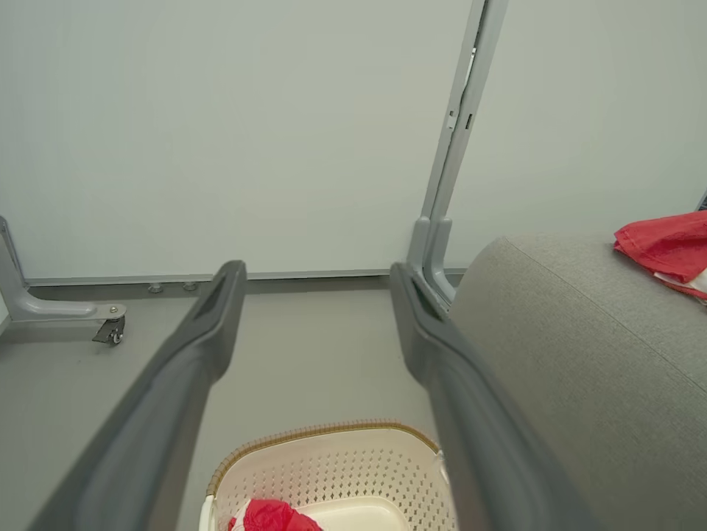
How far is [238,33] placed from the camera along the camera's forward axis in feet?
2.08

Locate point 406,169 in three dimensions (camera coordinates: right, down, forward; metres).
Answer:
(0.127, -0.231, 0.893)

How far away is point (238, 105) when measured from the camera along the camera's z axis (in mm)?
695

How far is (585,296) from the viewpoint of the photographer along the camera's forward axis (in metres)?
0.53

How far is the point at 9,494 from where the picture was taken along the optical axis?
1.494 ft

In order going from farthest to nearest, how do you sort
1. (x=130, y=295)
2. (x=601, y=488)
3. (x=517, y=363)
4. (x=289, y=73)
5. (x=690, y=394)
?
1. (x=130, y=295)
2. (x=289, y=73)
3. (x=517, y=363)
4. (x=601, y=488)
5. (x=690, y=394)

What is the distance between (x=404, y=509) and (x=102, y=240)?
774mm

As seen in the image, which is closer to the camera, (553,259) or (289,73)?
(553,259)

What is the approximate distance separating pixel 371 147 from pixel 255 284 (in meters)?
0.48

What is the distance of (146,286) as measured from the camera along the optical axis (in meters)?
0.89

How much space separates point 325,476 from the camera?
51.3cm

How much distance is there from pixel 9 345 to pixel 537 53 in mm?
1319

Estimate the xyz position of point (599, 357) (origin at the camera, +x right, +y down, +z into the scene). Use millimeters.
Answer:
(303, 113, 482)

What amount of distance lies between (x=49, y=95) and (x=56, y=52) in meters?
0.08

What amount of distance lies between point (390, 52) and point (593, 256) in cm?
53.6

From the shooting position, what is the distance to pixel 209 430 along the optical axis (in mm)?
604

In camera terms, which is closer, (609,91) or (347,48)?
(347,48)

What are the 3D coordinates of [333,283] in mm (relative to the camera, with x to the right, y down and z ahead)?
(-56, 53, 1058)

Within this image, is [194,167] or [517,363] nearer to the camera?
[517,363]

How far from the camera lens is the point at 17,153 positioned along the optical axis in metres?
0.60

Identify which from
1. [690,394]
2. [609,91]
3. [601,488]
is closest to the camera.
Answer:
[690,394]

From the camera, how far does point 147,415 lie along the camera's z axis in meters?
0.06

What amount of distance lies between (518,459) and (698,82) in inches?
55.76
